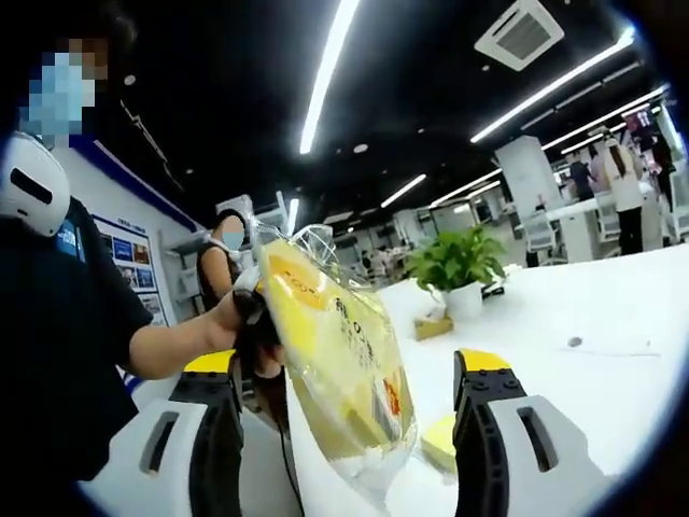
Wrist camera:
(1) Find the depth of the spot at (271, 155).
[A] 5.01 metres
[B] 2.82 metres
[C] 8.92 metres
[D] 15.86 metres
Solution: B
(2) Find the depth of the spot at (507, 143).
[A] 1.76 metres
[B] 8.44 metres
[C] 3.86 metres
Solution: C
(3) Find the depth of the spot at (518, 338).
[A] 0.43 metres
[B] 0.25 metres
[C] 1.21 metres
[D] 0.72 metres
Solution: A
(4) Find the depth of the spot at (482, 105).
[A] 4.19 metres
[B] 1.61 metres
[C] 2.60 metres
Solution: C
